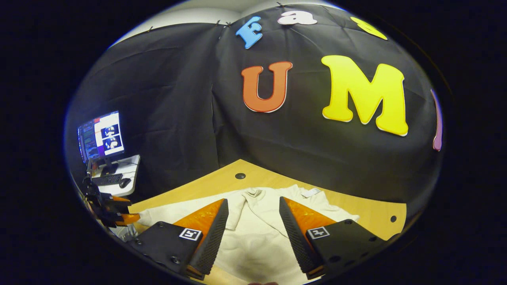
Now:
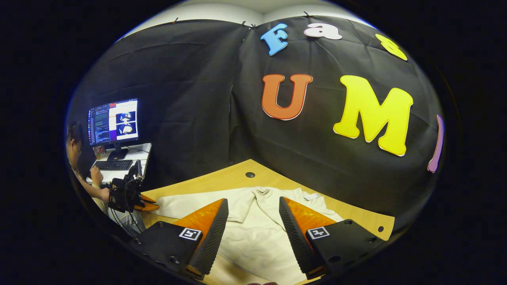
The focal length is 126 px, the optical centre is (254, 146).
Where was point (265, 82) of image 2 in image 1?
[244, 75]
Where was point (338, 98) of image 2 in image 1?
[322, 80]
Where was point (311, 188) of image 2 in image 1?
[308, 183]
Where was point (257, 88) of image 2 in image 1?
[237, 83]
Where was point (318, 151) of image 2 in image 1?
[310, 142]
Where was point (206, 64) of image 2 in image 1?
[183, 66]
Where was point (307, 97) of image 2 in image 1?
[290, 84]
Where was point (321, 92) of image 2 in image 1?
[304, 77]
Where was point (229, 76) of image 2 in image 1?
[208, 75]
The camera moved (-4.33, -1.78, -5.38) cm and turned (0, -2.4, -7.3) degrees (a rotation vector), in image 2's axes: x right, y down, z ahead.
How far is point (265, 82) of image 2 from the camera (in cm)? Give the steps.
Match in image 1: (244, 75)
Lens distortion: too large to triangulate
Estimated depth ≈ 68.4 cm
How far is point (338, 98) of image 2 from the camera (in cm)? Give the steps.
Match in image 1: (322, 80)
Lens distortion: too large to triangulate
Estimated depth ≈ 41.8 cm
